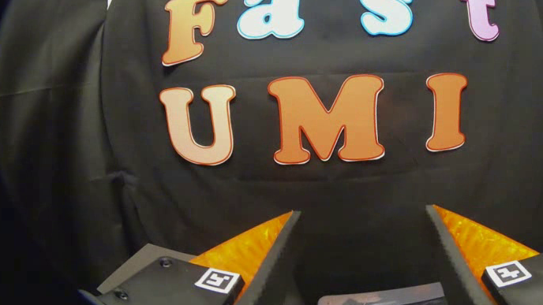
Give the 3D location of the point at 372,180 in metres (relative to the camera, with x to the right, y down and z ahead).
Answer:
(0.325, 0.111, 0.803)

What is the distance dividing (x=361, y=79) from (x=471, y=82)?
420 millimetres

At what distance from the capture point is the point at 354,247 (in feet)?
2.878

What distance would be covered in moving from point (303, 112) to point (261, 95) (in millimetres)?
149

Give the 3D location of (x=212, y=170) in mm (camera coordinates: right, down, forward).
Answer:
(-216, 79, 925)

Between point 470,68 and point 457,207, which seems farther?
point 457,207

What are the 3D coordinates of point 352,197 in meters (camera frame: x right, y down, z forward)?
(0.260, 0.178, 0.829)

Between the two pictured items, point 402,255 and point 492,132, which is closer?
point 492,132

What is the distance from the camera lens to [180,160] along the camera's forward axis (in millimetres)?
957

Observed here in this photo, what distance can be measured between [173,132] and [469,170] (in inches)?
43.56

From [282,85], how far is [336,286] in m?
0.938

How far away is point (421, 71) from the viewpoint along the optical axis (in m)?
0.701

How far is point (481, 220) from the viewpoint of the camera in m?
0.769

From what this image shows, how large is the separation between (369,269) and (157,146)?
0.987 m

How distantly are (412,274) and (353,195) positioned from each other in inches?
21.15

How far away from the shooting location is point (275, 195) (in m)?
0.885

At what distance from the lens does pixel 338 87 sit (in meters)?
0.759

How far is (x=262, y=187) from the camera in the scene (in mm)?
888

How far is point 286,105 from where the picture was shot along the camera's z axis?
790mm

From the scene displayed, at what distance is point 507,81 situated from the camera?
0.639m

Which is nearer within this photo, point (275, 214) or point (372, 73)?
point (372, 73)
